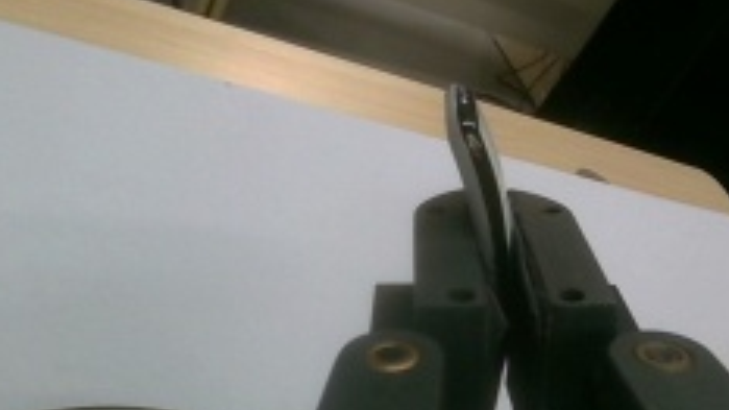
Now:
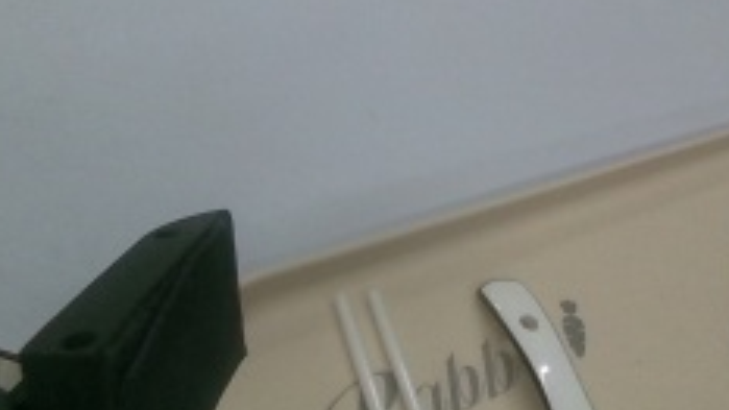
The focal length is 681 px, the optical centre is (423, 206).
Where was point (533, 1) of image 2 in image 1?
hidden
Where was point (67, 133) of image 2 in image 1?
[295, 322]
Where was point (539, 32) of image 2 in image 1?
hidden
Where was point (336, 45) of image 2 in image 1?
hidden
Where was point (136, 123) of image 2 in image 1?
[335, 327]
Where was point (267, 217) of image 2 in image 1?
out of view
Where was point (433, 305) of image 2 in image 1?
out of view
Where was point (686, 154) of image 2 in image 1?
out of view
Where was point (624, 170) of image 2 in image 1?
out of view
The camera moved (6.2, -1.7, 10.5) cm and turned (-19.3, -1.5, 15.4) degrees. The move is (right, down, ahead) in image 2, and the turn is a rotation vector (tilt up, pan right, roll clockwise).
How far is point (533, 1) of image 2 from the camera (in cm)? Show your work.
Match in image 1: hidden, so can't triangulate
Estimated depth ≈ 33.1 cm
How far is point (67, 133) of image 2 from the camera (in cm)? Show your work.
Match in image 1: (295, 322)
Lens distortion: small
Without the rotation = (295, 322) rotated by (19.3, 1.5, -15.4) degrees = (318, 121)
Parallax in x = 318 − 67 = 251 px
Pixels from centre = 318 − 423 = -105 px
Depth = (focal length × move right − pixels from centre × move ahead) ÷ parallax = (681 × 6.2 − (-105) × 10.5) ÷ 251 = (4222.2 − (-1102.5)) ÷ 251 = 5324.7 ÷ 251 = 21.2 cm
